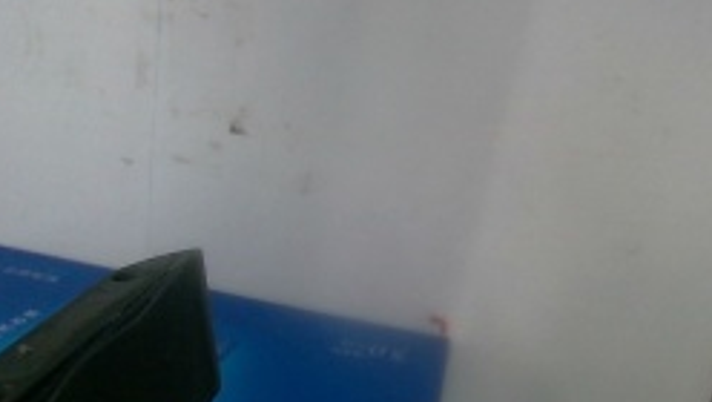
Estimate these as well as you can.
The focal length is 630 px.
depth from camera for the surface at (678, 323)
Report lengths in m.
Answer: 0.285 m from the camera.
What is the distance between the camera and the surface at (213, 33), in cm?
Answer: 30.0 cm, roughly.
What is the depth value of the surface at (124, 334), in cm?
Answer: The depth is 7.6 cm.
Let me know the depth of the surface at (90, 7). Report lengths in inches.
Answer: Somewhere near 12.2 in.
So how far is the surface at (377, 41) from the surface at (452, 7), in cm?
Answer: roughly 3.7 cm
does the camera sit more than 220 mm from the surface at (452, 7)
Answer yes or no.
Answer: yes
